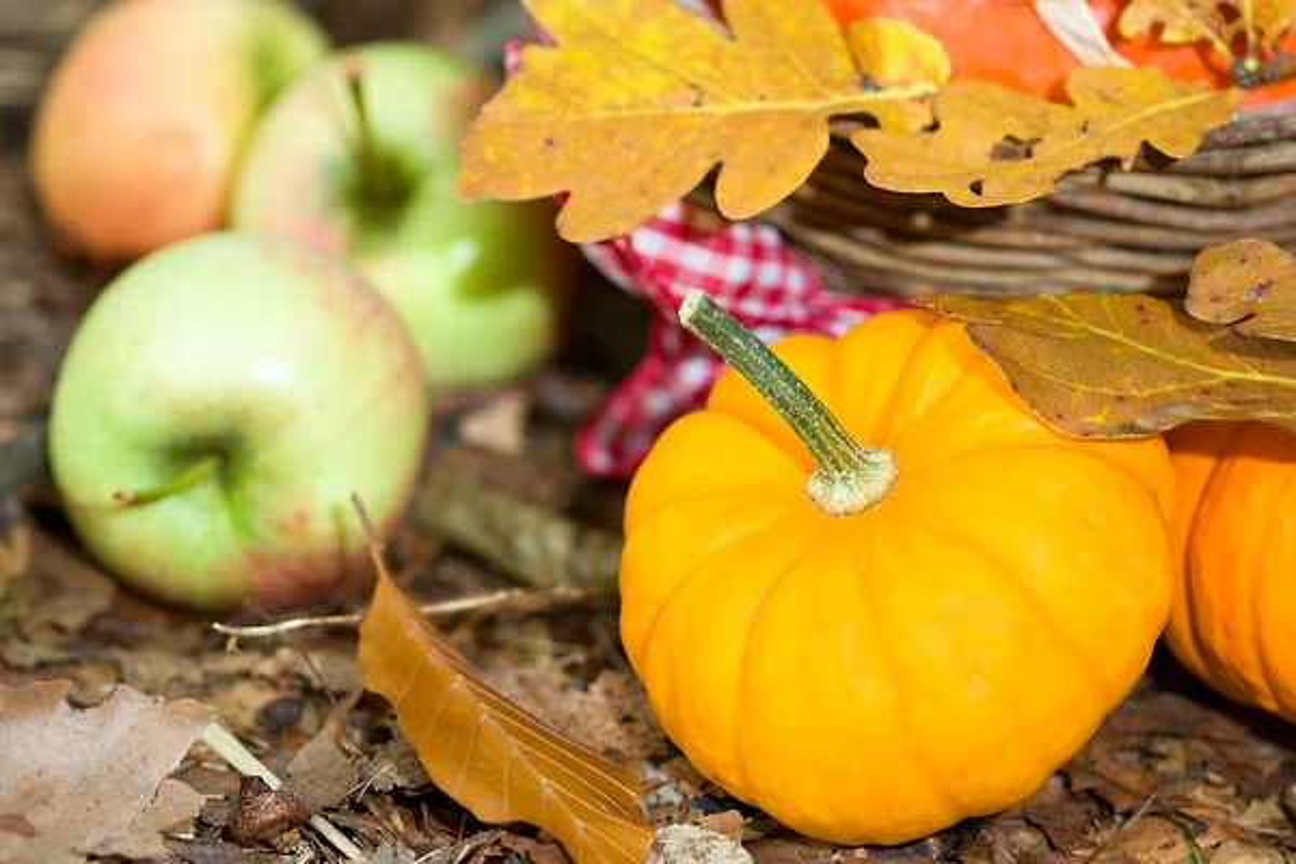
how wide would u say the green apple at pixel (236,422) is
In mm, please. Approx. 71 mm.
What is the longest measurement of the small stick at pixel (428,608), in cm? Approx. 7.6 cm.
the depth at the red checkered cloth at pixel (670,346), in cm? Approx. 47.3 cm.
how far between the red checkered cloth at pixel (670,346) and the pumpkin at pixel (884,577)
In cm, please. Approx. 13.2 cm.
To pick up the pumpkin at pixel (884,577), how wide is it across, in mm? Approx. 85 mm.
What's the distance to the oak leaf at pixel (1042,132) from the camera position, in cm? Approx. 38.2 cm.
